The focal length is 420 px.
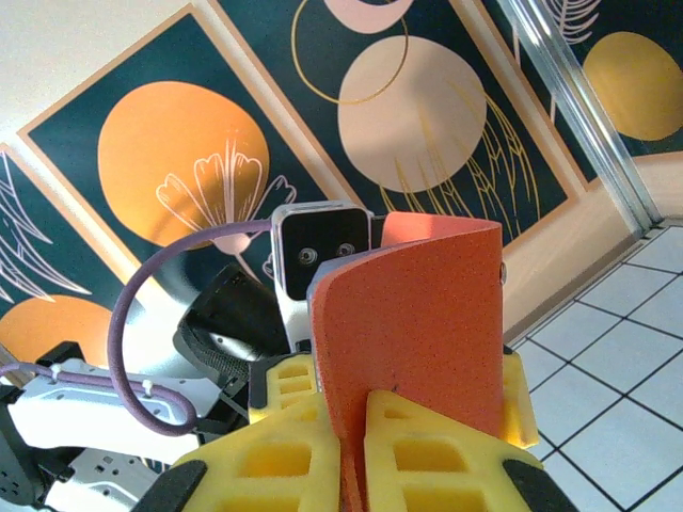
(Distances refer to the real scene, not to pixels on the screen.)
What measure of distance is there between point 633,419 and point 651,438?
3.0 centimetres

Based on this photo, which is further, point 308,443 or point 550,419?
point 550,419

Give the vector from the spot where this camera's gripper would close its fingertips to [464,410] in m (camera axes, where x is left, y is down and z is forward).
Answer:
(-0.032, 0.007, 0.023)

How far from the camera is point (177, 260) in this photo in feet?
2.249

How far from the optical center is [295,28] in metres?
0.655

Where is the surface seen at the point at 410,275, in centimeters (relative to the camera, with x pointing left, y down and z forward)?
(-1.6, 0.3, 9.6)

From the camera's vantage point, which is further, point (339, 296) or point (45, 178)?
point (45, 178)

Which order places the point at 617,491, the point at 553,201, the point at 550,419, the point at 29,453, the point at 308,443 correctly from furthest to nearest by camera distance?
the point at 553,201
the point at 550,419
the point at 617,491
the point at 29,453
the point at 308,443

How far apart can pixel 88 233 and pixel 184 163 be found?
0.614 feet

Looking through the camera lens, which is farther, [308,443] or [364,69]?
[364,69]

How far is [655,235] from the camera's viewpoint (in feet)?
2.276

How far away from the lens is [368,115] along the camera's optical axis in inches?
27.19

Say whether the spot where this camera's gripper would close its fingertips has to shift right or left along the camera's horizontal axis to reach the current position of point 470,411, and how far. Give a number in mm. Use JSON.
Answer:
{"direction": "right", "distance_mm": 34}

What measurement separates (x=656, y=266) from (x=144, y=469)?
729mm

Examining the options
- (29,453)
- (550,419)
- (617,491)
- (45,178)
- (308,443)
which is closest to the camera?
(308,443)

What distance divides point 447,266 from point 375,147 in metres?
0.625

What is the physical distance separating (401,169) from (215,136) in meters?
0.308

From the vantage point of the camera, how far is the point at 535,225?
2.475 ft

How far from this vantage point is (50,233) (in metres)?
0.654

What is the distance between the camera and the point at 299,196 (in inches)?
27.34

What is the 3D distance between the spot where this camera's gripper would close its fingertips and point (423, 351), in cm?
2.3

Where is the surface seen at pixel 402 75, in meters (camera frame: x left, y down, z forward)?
(-0.101, -0.304, 0.688)

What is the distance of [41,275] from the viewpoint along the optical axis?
66.2 cm

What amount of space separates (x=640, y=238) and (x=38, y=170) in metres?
1.003

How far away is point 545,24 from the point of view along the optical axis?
673 mm

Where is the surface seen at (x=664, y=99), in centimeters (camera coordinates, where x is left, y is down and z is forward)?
(-46.3, -23.1, 59.9)

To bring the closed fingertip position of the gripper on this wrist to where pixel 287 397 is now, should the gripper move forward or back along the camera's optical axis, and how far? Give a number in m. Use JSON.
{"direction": "forward", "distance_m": 0.048}
